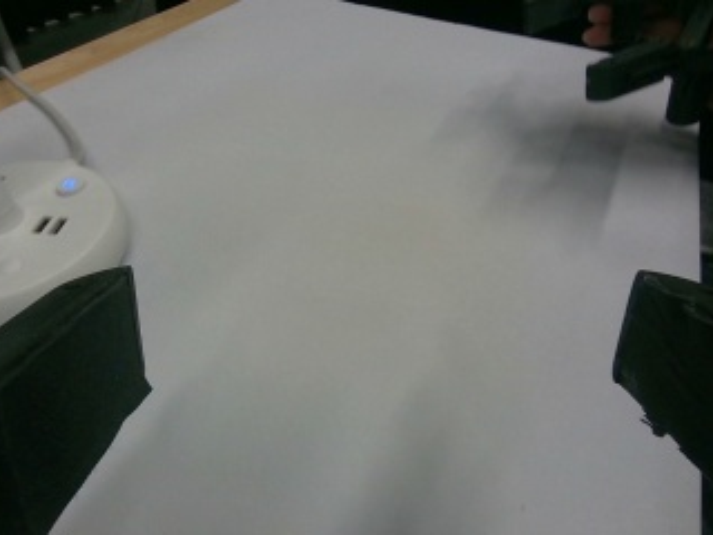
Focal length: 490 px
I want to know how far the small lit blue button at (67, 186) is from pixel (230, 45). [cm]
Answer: approx 29 centimeters
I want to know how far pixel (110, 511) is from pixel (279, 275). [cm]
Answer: approx 14 centimeters
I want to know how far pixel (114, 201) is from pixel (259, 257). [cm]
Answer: approx 8 centimeters
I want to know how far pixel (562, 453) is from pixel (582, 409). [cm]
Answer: approx 3 centimeters
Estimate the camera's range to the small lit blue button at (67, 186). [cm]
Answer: 26 centimeters.
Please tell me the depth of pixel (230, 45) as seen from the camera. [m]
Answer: Pixel (230, 45) sits about 0.49 meters away.
